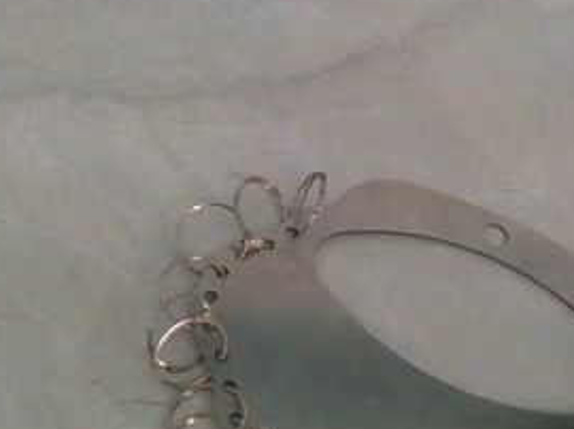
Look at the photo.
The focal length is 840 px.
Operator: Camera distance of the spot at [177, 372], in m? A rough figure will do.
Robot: The depth is 0.25 m.
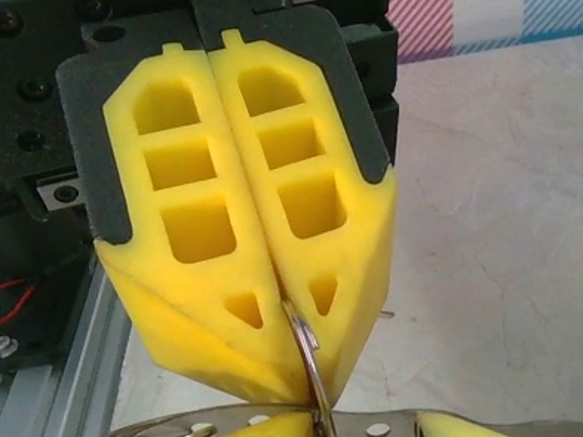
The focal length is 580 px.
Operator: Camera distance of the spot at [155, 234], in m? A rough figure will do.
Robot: The depth is 0.09 m.
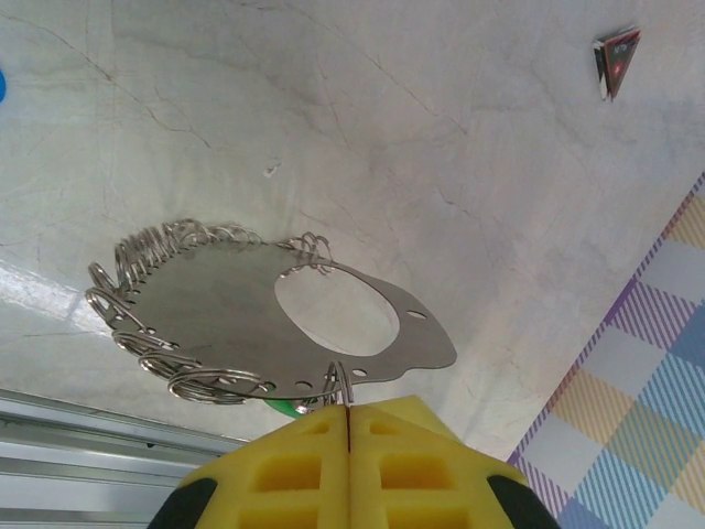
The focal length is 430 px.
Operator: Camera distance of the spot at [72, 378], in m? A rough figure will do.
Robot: The depth is 0.22 m.
